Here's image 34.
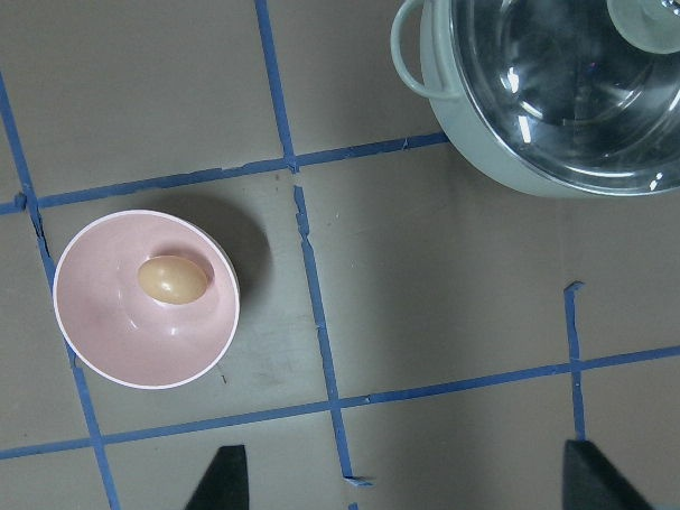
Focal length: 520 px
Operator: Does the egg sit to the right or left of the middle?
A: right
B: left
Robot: B: left
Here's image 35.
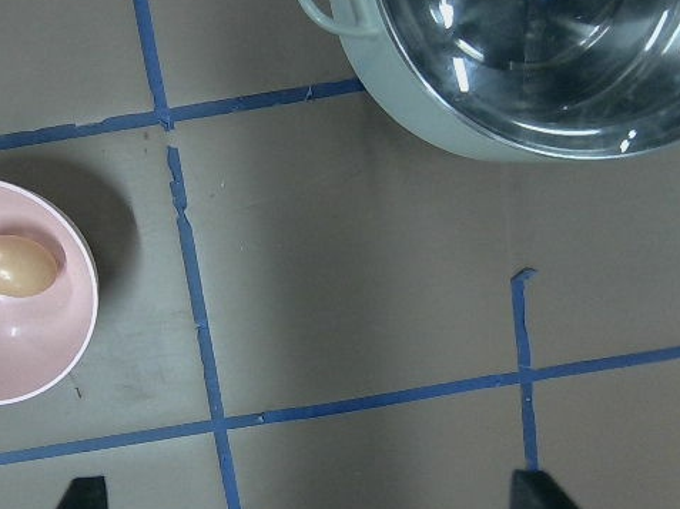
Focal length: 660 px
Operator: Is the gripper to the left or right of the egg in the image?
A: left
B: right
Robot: B: right
